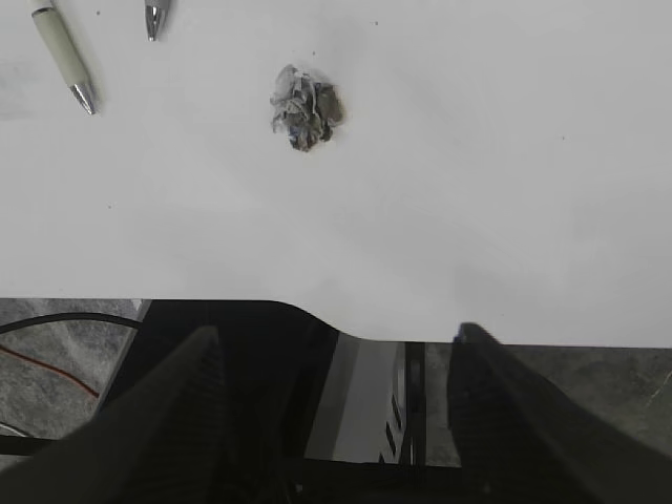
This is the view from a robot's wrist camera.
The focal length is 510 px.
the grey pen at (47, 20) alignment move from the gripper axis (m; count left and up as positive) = [0.14, 0.06]
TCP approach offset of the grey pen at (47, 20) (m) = 0.19
